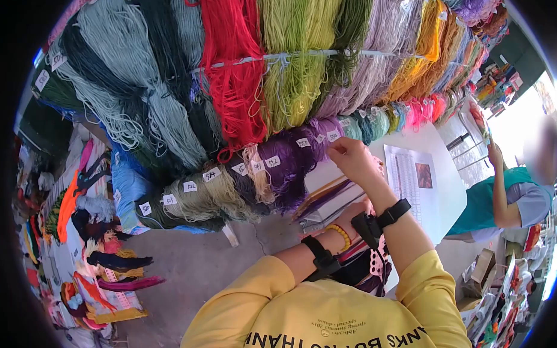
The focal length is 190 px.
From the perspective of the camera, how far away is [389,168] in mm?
447

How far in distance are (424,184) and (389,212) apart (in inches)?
12.97

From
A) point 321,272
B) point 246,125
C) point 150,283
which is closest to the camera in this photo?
point 246,125

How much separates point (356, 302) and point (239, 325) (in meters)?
0.19

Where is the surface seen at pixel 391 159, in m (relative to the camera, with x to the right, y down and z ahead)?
(0.319, -0.044, 0.457)

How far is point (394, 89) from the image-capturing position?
356mm

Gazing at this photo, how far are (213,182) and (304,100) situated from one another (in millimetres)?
211

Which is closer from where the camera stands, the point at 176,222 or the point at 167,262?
the point at 176,222

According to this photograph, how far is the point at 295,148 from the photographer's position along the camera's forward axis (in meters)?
0.36

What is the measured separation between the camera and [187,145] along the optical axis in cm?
28.0

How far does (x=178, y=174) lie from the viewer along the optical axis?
1.054ft

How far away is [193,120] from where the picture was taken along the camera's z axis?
24.4 cm

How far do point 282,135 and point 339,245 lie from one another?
239 millimetres

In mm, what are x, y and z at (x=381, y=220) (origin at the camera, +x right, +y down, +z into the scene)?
(172, 78, 271)

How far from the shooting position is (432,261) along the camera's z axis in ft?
0.61

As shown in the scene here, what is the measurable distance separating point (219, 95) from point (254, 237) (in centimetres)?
120.4

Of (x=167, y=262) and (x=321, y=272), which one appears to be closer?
(x=321, y=272)

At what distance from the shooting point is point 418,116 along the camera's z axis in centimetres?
48.1

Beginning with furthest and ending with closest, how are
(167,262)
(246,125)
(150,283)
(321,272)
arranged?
(167,262), (150,283), (321,272), (246,125)

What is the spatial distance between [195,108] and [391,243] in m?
0.37

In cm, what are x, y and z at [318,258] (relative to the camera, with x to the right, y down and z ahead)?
(6.8, 14.6, 29.1)

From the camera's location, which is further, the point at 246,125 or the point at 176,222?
the point at 176,222

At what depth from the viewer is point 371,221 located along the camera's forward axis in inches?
11.11
